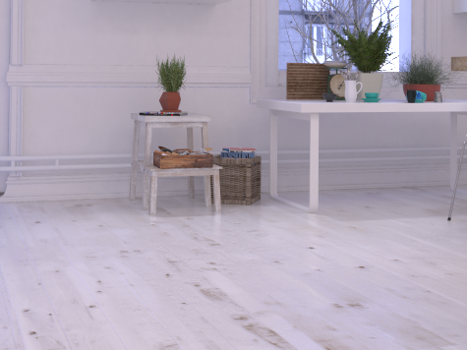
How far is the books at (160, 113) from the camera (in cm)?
516.0
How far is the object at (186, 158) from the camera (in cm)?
495.3
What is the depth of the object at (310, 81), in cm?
562.9
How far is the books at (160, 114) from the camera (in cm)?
516.0
